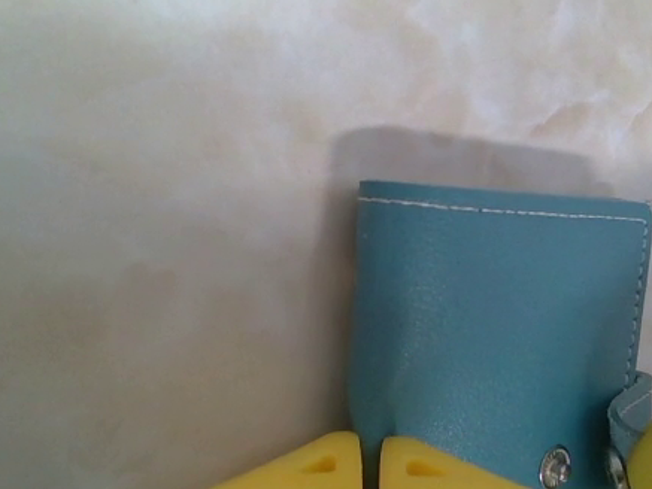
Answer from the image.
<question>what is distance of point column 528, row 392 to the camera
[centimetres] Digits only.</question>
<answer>10.4</answer>
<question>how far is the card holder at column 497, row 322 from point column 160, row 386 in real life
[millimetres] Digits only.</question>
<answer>55</answer>
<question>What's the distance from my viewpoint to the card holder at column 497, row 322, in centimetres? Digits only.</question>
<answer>9.8</answer>
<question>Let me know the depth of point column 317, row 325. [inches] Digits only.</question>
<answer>3.7</answer>
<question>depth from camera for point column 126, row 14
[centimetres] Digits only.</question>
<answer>7.5</answer>
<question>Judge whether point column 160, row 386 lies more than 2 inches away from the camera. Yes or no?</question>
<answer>Yes</answer>
